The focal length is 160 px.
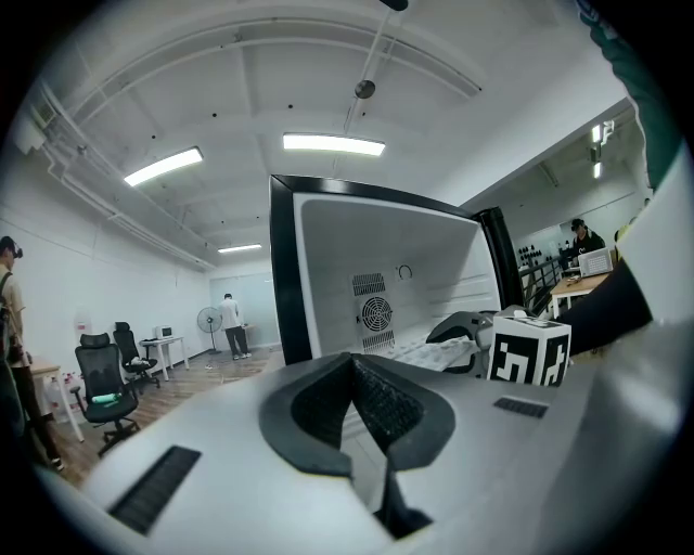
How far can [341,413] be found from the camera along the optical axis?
87mm

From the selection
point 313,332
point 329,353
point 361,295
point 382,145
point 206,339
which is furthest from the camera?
point 206,339

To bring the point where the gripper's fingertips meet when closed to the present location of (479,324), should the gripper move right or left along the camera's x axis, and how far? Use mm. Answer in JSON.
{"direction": "right", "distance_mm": 154}

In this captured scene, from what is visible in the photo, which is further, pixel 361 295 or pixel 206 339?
pixel 206 339

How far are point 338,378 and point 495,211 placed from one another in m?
0.407

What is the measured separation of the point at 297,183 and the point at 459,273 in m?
0.378

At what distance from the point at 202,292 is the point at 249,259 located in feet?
5.836

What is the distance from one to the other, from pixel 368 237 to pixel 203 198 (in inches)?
167.21

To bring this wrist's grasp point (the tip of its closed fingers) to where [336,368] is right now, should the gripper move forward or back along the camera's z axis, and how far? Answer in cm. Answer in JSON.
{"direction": "back", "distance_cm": 2.1}

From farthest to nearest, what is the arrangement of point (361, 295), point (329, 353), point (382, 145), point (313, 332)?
1. point (382, 145)
2. point (361, 295)
3. point (329, 353)
4. point (313, 332)

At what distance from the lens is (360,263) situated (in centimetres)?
38.9

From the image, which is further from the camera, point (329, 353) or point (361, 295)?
point (361, 295)

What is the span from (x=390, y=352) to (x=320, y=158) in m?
3.237

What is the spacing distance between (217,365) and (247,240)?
11.688ft

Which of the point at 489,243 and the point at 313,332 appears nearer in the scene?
the point at 313,332

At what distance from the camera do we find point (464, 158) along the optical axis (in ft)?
5.726

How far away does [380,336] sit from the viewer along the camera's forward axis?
373mm

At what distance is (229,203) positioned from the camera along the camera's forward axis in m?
3.076

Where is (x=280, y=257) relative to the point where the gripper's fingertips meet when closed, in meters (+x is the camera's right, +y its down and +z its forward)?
(-0.062, -0.069, 0.016)

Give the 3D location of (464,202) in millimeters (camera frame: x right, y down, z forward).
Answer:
(1674, -1068, 1927)

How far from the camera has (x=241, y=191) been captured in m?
2.851

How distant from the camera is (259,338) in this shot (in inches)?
162.37

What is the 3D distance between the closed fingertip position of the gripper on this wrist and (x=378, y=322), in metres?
0.269

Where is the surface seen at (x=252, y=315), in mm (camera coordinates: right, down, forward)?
(-2726, 1129, 4212)

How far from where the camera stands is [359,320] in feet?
1.178

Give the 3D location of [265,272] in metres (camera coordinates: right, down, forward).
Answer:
(-2.480, -0.118, 4.604)

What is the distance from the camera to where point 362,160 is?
2.715m
